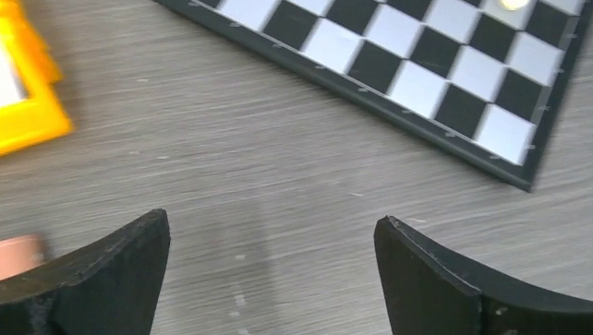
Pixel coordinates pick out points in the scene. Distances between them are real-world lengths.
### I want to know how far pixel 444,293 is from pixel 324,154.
216 mm

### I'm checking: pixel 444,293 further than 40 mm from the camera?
yes

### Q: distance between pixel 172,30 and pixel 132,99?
65 mm

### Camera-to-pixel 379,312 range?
275 mm

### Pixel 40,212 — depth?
268 mm

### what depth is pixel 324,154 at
302 mm

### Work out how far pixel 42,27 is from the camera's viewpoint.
304 mm

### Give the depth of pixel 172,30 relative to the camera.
315 mm

